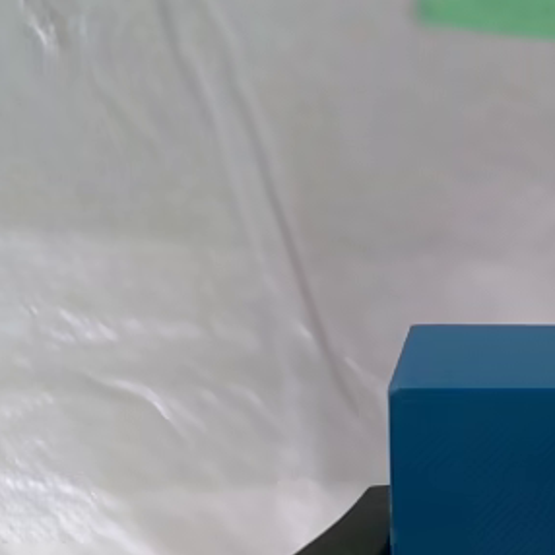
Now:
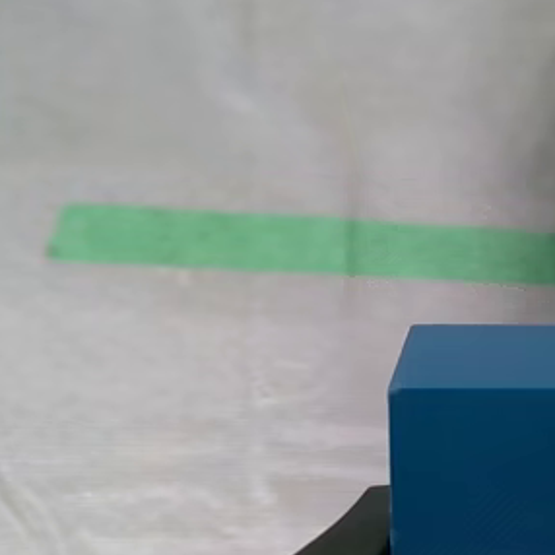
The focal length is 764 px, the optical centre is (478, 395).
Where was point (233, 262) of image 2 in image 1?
out of view
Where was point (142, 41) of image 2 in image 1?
out of view
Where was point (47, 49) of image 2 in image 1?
out of view
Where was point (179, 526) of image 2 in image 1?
out of view
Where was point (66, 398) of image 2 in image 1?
[429, 239]
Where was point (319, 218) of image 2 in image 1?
out of view
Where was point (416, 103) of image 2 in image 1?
out of view
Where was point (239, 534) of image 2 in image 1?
out of view
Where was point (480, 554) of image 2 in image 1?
moved
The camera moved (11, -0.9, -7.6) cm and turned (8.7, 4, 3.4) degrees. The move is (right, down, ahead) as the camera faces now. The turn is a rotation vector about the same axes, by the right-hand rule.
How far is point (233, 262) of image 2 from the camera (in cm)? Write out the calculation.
In image 1: out of view, so can't triangulate
Depth by eye ≈ 25.2 cm
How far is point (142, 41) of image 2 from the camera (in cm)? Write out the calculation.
In image 1: out of view, so can't triangulate
Depth by eye ≈ 24.4 cm
